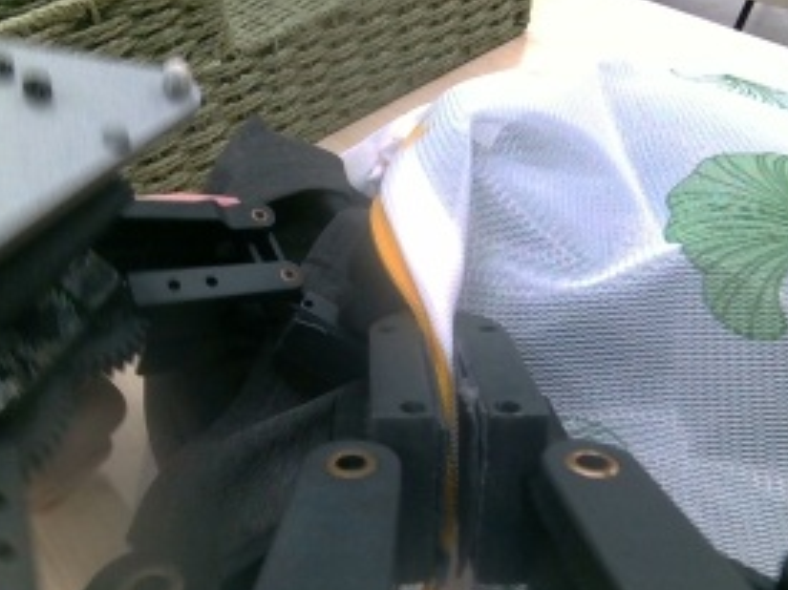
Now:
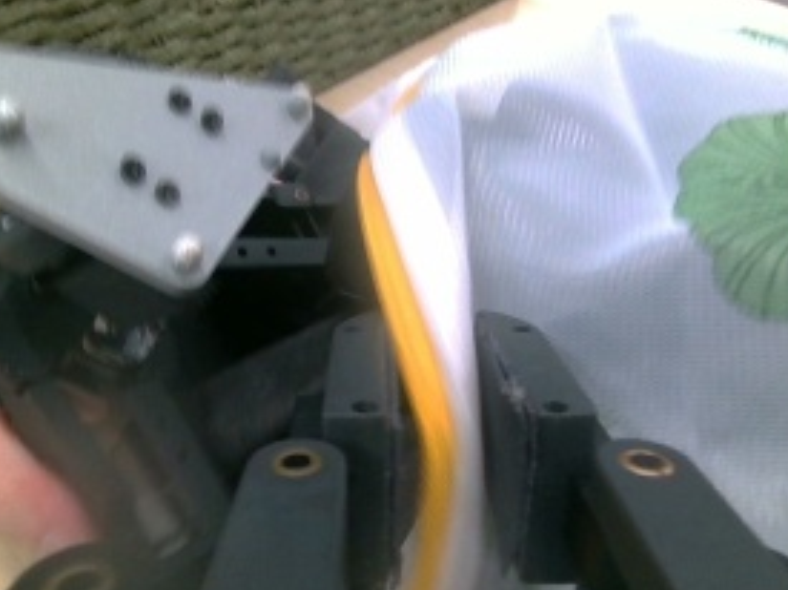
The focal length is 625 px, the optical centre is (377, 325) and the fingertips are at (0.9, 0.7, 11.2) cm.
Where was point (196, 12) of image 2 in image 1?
[220, 60]
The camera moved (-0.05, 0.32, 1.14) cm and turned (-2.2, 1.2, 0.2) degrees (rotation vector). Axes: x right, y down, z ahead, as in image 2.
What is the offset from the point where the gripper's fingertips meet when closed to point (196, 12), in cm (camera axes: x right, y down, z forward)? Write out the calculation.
Match in image 1: (220, 60)
Lens distortion: small, but there's too little parallax to triangulate reliably
Depth by eye ~ 29.2 cm
Right of the camera = (x - centre x) * depth / focal length = (196 - 377) * 29.2 / 625 = -8.5 cm
Down from the camera = (y - centre y) * depth / focal length = (12 - 325) * 29.2 / 625 = -14.6 cm
From the fingertips = (right, down, depth) - fingertips = (-8.5, -14.6, 29.2) - (0.9, 0.7, 11.2) = (-9.4, -15.3, 18.0) cm
Between the fingers? no
